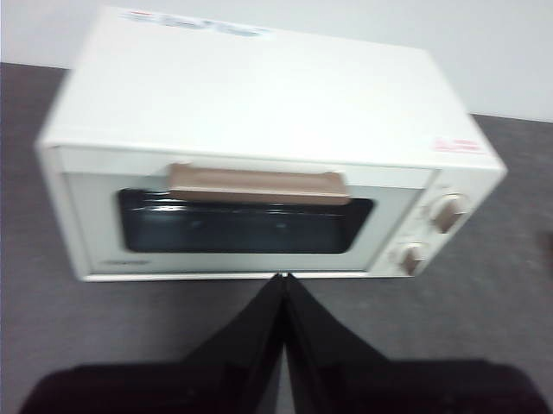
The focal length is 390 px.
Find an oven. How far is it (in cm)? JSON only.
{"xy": [260, 155], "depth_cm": 29.4}
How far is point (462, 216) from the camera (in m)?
0.369
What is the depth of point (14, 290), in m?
0.401
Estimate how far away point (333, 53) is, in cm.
42.2
